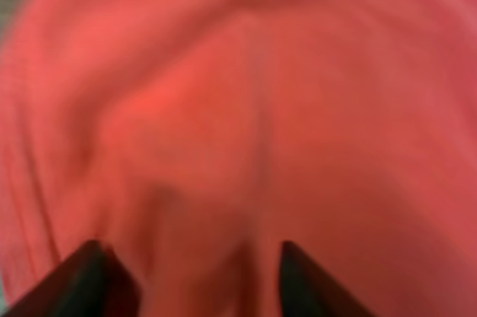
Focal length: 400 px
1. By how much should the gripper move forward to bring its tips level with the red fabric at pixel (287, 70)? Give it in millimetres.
55 mm
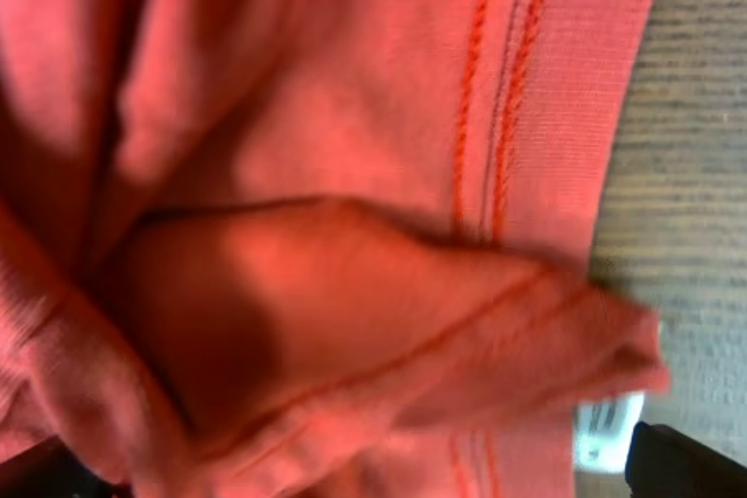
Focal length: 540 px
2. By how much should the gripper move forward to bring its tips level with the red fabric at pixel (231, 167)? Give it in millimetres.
13 mm
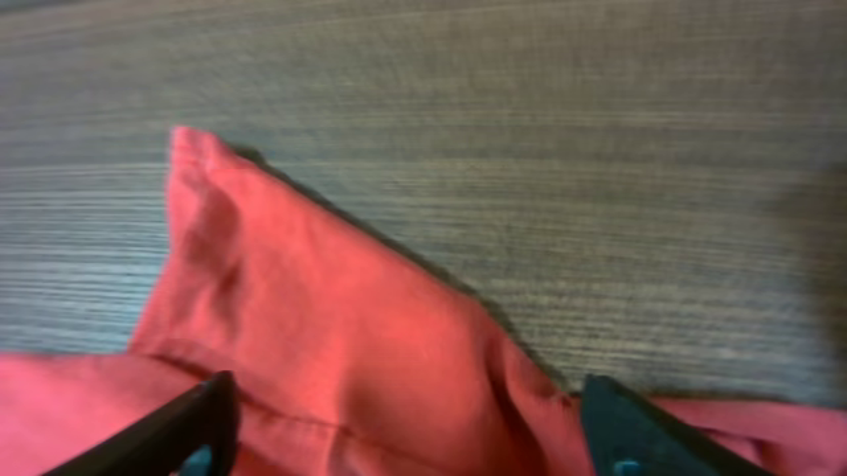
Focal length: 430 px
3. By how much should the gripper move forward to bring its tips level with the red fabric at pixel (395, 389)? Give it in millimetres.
20 mm
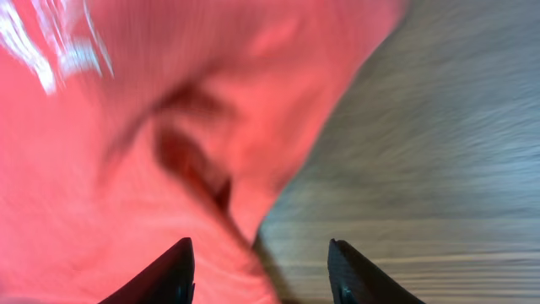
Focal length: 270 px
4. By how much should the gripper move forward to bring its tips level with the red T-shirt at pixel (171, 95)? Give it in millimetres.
52 mm
